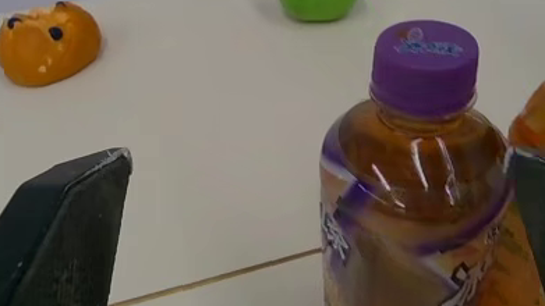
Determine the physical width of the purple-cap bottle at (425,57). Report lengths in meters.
0.028
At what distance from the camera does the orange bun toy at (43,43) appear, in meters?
0.425
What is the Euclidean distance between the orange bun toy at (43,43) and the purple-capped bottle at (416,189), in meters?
0.353
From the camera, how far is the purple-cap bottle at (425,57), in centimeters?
15.1
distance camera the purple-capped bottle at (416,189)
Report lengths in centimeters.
16.1
